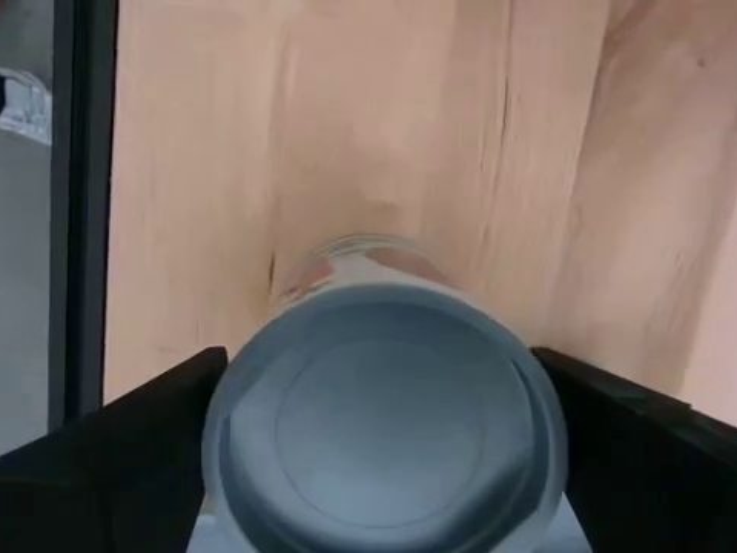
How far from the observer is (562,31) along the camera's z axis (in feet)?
0.486

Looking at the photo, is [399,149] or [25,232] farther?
[25,232]

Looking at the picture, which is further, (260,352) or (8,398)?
(8,398)

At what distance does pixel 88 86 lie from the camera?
0.144 m

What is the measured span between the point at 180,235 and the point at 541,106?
0.117 meters

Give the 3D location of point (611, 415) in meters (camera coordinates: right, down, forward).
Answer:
(0.039, 0.022, 0.081)

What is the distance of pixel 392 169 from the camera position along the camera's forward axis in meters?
0.153

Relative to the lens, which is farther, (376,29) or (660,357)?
(660,357)

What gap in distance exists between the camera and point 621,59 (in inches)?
5.93

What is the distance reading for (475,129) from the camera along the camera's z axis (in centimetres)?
15.2

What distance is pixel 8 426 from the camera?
95.8 cm

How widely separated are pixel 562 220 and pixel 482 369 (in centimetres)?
9.0

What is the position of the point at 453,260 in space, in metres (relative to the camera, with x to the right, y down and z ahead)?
(0.027, -0.005, 0.159)

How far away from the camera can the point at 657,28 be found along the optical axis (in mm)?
150

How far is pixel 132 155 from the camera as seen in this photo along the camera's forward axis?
0.149 m

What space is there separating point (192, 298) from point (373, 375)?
0.093m

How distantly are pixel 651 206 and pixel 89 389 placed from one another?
19.1 centimetres

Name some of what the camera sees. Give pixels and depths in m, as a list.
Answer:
- grey-topped can (386, 415): 0.087 m
